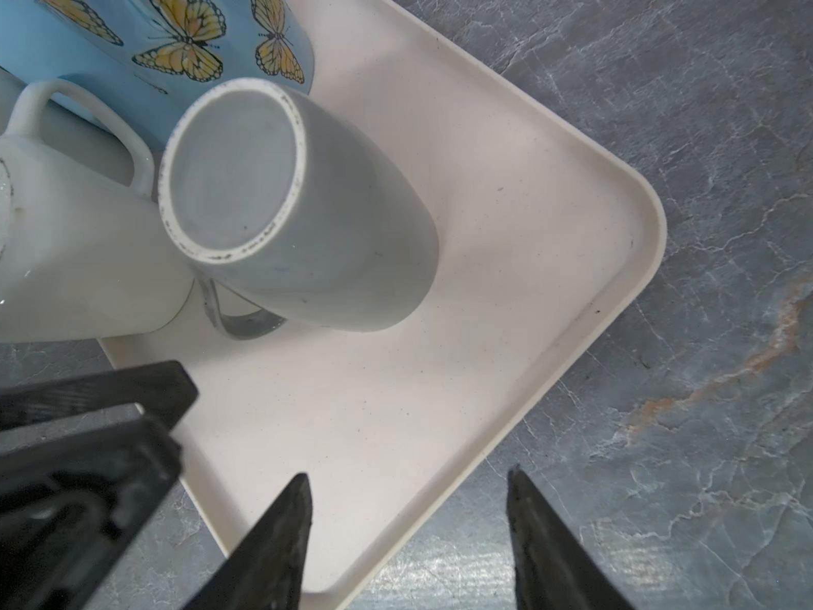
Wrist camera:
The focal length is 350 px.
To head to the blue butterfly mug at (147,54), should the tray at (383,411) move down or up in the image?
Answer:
Up.
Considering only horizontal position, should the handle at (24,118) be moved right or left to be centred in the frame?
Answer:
Right.
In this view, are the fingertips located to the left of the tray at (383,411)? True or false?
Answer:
False.
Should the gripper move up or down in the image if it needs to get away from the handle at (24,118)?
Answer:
Down.
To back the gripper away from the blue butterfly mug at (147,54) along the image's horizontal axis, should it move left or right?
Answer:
Right.
